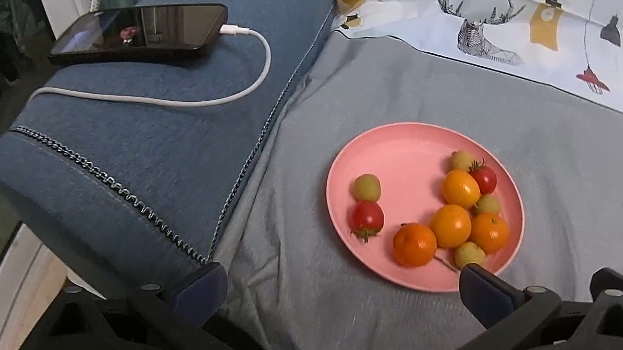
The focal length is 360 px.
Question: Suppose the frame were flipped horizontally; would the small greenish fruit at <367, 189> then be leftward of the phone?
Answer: yes

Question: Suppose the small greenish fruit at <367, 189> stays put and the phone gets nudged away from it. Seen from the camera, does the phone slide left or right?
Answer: left

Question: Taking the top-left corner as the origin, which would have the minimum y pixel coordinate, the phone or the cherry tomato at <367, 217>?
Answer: the phone

